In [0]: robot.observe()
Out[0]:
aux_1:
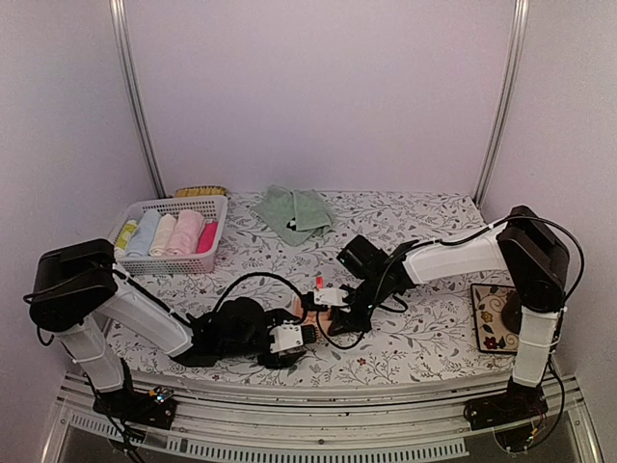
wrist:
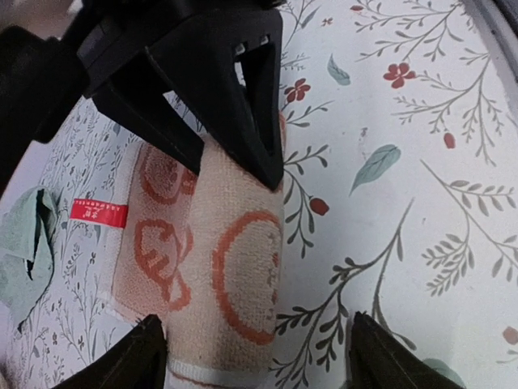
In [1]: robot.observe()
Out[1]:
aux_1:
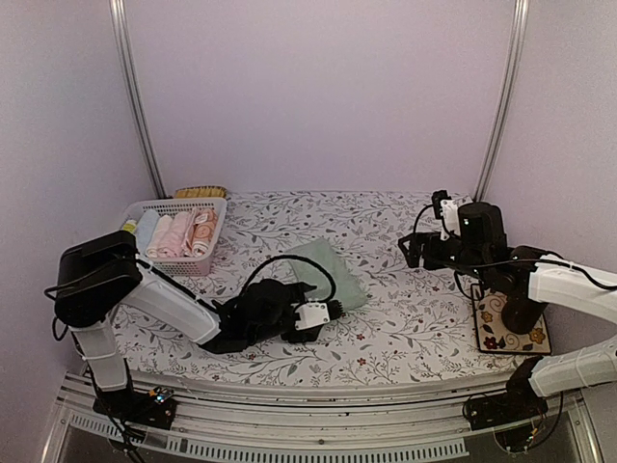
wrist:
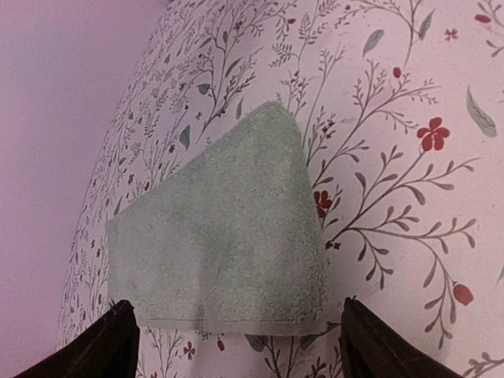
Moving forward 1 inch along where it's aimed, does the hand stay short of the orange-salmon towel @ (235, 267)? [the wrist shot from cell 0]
No.

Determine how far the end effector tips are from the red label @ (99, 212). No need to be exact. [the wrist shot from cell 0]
Around 6 inches to the red label @ (99, 212).

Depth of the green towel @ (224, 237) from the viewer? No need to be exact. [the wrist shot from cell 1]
Approximately 7 inches.

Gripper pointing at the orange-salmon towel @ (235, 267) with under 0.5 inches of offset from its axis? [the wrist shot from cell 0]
No.

